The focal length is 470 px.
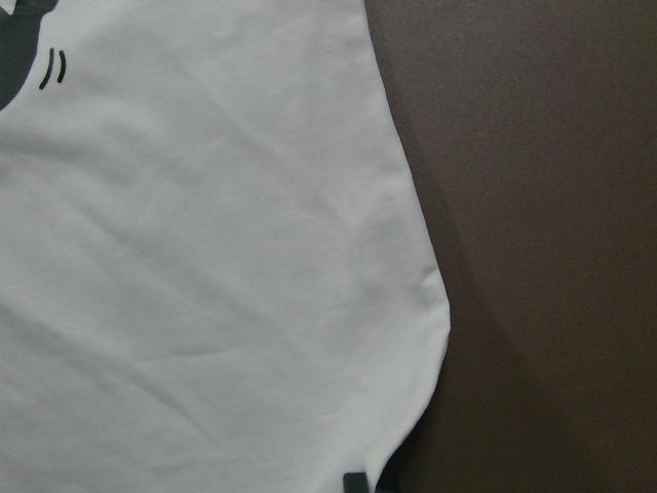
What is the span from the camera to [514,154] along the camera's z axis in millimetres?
205

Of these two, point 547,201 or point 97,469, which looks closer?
point 547,201

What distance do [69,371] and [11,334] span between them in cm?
3.6

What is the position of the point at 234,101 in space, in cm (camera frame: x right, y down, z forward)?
(-4.6, -6.9, 22.7)

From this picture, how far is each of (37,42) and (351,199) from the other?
18.5 centimetres

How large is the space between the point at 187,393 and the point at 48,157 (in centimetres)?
13.8

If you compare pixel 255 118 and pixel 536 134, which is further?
pixel 255 118

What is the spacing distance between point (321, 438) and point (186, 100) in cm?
17.0

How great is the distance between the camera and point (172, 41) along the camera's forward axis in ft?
0.768

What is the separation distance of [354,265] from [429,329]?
4.3 centimetres

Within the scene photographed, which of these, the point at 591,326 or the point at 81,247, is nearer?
the point at 591,326

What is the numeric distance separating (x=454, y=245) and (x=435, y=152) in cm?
4.2

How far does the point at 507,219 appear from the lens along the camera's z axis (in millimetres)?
204

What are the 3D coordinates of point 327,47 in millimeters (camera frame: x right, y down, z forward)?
(-1, -93, 223)

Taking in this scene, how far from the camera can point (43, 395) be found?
9.09 inches

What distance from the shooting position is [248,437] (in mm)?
214

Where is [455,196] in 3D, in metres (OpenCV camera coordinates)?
(0.055, -0.021, 0.208)

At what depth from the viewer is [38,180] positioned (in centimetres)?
24.0

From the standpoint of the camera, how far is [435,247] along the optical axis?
208mm

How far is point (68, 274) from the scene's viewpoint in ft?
0.766

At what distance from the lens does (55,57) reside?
0.243 meters
